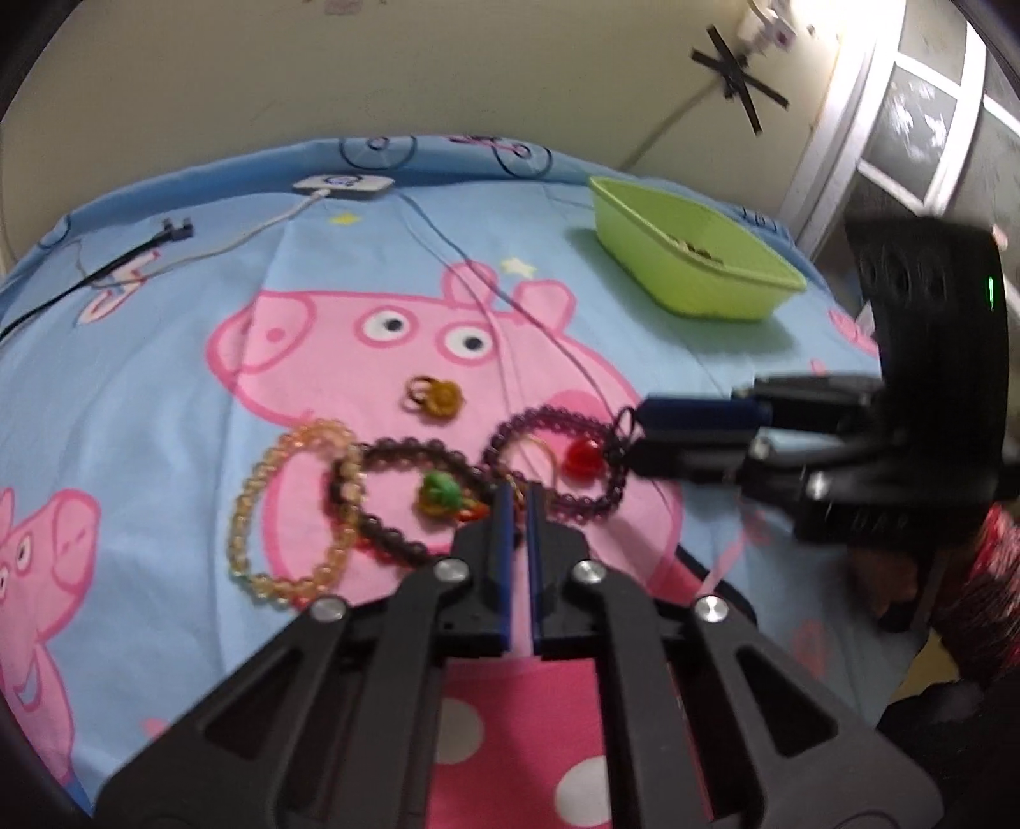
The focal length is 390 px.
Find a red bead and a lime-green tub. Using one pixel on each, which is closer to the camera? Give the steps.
Red bead: at (582, 462), depth ≈ 15.8 cm
Lime-green tub: at (692, 257), depth ≈ 21.6 cm
Compare the depths: 15.8 < 21.6
Answer: red bead
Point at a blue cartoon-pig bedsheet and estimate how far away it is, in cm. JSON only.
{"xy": [310, 329], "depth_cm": 18.4}
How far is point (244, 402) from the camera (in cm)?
14.6
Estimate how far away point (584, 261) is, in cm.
29.2
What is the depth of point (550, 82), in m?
0.33
